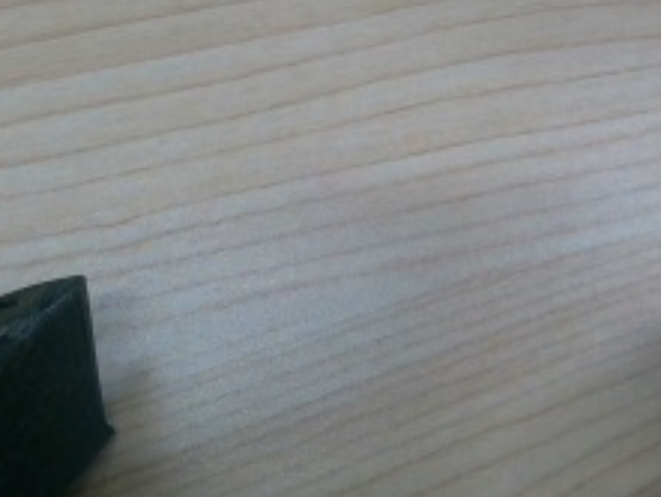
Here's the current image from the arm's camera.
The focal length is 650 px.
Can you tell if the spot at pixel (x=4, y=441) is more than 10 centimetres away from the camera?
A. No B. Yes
A

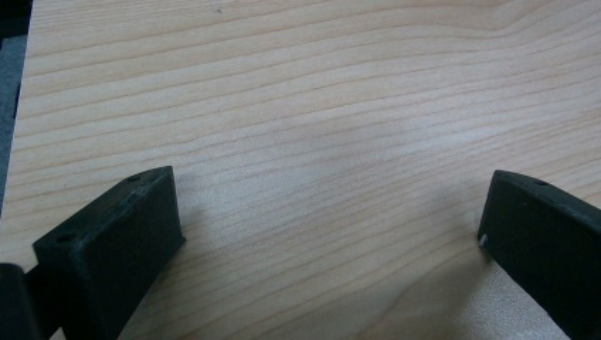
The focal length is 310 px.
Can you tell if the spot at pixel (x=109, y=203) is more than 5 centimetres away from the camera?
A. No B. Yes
B

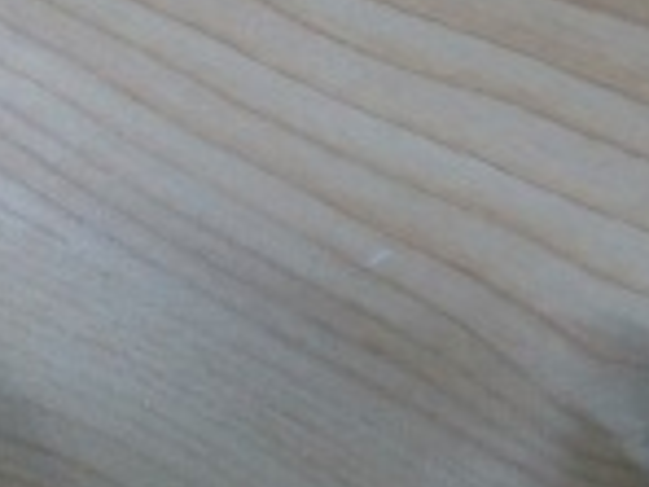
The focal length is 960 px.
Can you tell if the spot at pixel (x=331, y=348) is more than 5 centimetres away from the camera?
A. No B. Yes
B

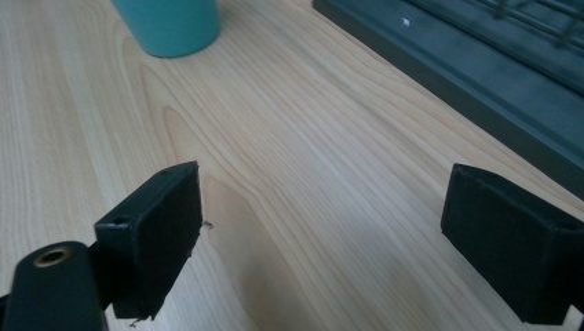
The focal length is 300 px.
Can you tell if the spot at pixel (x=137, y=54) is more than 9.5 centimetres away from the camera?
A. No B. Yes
B

